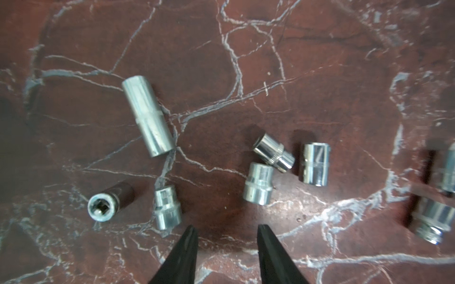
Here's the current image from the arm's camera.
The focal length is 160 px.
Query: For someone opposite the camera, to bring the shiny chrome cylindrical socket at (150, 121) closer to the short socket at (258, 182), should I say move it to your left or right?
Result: Left
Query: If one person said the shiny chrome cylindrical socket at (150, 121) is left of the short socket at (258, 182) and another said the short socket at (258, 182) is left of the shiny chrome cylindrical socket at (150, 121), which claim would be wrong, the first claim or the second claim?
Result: The second claim
